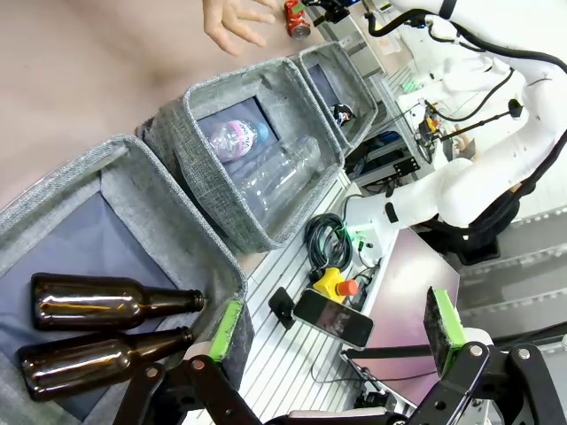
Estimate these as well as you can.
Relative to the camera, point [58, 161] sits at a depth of 0.301 meters.
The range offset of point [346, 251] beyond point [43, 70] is 0.568 meters.
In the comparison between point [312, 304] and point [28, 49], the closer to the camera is point [28, 49].
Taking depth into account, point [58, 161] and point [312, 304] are 0.518 meters apart.
